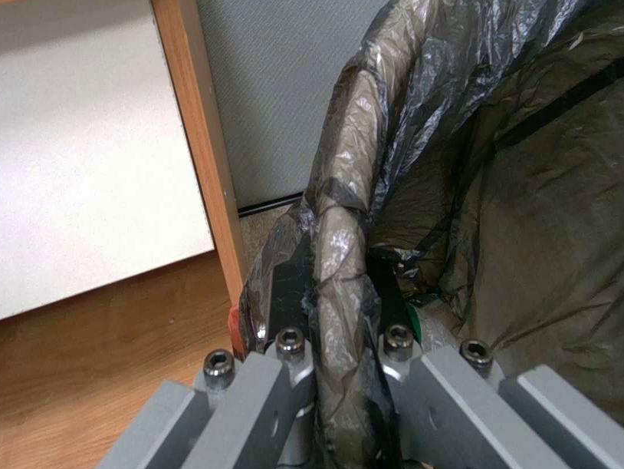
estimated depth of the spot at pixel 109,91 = 0.17 metres
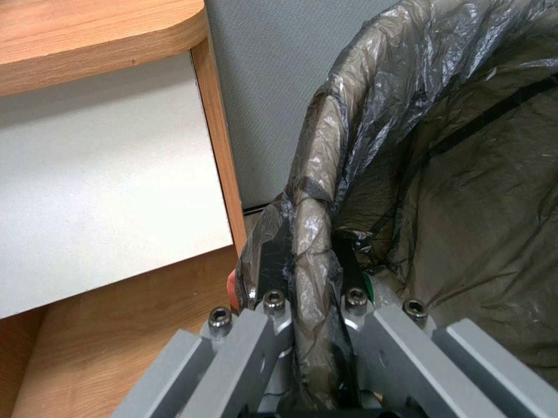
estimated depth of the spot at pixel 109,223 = 0.22 metres
